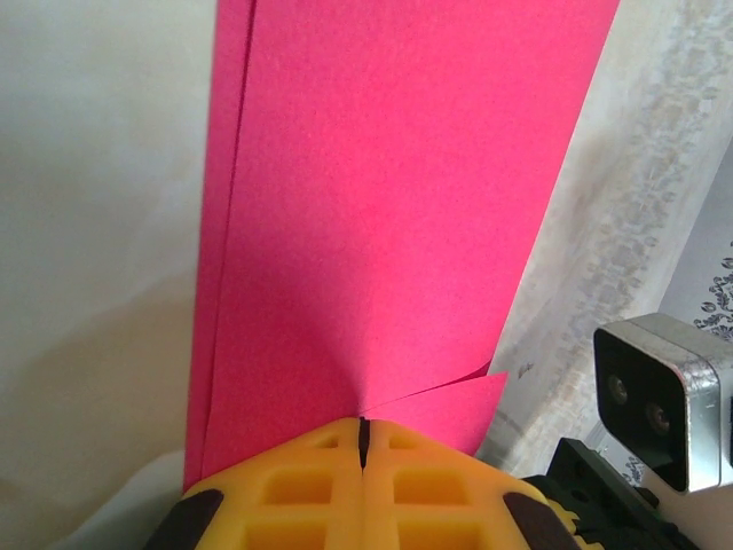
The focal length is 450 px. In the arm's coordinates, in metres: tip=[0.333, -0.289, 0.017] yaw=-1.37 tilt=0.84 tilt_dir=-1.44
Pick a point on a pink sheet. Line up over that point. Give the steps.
Pink sheet: at (380, 186)
Spot straight below the gripper: (352, 435)
Gap right in the picture ~ 0.005 m
Gap up in the picture ~ 0.054 m
Picture right, in the arm's axes = (cos(yaw), sin(yaw)) = (cos(-1.37), sin(-1.37)) = (0.199, -0.980)
Picture up, in the arm's axes = (-sin(yaw), cos(yaw)) = (0.980, 0.199)
Move = gap right * picture right + gap up * picture up = 0.005 * (0.199, -0.980) + 0.054 * (0.980, 0.199) = (0.054, 0.006) m
Target = tip + move = (0.333, -0.289) + (0.054, 0.006) = (0.387, -0.283) m
Length of the move = sqrt(0.054**2 + 0.006**2) = 0.054 m
Already lined up (within 0.02 m)? 0.054 >= 0.02, so no
